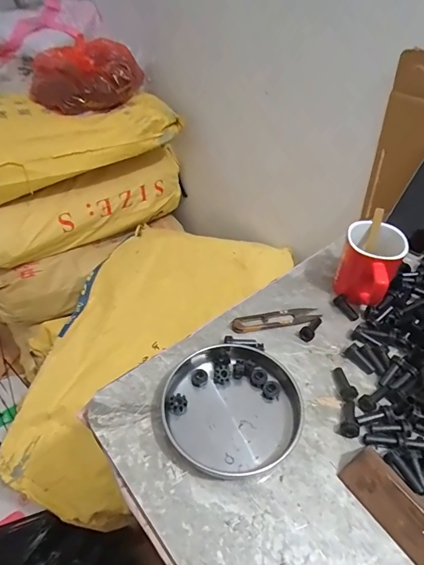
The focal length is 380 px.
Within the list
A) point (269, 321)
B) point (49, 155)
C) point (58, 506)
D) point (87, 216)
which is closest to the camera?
point (269, 321)

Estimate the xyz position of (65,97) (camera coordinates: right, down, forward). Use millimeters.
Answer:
(-406, -512, 1050)

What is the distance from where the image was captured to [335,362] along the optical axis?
1.513ft

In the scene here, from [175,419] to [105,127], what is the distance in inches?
34.37

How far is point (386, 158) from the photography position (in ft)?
2.215

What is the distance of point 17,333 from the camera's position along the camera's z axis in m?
1.173

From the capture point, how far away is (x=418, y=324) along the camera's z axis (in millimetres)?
468

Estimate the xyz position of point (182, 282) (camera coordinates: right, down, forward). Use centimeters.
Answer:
(-7.8, -0.1, 100.4)

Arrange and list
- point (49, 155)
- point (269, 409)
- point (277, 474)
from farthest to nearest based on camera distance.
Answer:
point (49, 155)
point (269, 409)
point (277, 474)

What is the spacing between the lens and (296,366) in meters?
0.456

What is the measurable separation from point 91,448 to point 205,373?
0.531 meters

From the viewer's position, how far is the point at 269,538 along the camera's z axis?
1.075 ft

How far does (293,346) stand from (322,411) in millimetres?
88

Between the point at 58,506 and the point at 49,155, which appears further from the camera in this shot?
the point at 49,155

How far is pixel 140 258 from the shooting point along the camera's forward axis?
1052 mm

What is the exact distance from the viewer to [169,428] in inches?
15.65

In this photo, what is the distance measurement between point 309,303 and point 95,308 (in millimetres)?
673

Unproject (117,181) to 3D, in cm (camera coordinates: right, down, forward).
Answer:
(-27.8, -29.6, 111.5)

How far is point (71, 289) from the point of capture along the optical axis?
1.072 m

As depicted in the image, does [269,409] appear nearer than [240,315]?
Yes

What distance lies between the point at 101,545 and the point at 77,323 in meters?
0.544

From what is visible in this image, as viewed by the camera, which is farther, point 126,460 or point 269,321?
point 269,321

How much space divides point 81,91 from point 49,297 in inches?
22.49
